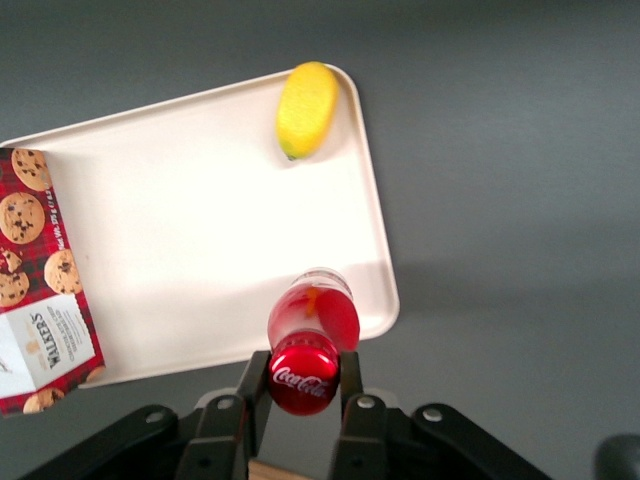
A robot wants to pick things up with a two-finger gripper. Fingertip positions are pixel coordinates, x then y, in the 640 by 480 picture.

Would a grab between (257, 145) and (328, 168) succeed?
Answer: No

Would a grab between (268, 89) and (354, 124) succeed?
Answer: Yes

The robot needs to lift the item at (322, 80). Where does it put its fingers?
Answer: [[272, 103], [342, 130]]

